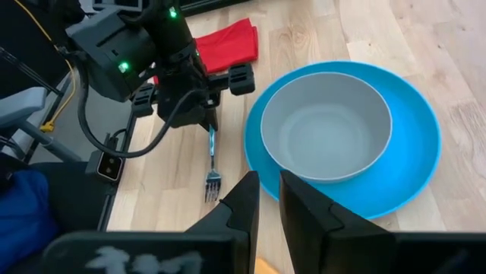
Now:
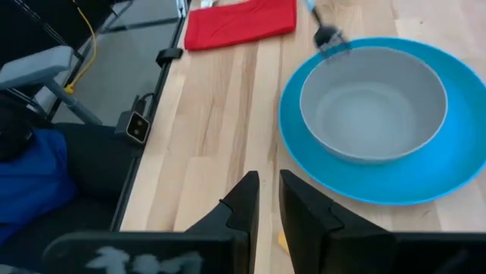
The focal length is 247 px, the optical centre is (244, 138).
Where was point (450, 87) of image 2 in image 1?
[397, 104]
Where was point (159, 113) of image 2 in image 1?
[132, 147]
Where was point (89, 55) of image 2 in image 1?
[68, 90]
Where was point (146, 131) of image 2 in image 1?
[119, 167]
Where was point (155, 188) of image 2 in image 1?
[129, 225]
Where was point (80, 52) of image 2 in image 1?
[59, 88]
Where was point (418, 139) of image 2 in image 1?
[371, 155]
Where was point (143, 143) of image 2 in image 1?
[116, 180]
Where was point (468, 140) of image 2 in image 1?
[416, 152]
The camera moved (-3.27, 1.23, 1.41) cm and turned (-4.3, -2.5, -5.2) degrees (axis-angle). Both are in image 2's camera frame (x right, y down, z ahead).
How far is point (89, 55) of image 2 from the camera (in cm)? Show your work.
Match in image 1: (68, 90)
Lens distortion: small
Corrected for the turn = (68, 90) rotated by (4.3, 2.5, 5.2) degrees = (86, 57)
Disparity in x = 86 - 89 = -3 px, too small to triangulate
Depth: about 215.0 cm
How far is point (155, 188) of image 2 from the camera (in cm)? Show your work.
Match in image 1: (129, 225)
Lens distortion: small
Corrected for the turn = (129, 225) rotated by (4.3, 2.5, 5.2) degrees = (138, 193)
Disparity in x = 138 - 155 = -17 px
Pixels from centre = 138 - 244 = -106 px
Depth = (focal length * move right - pixels from centre * move ahead) / disparity = (247 * (-3.27) - (-106) * 1.41) / (-17) = (-807.69 - (-149.46)) / (-17) = -658.23 / (-17) = 38.7 cm
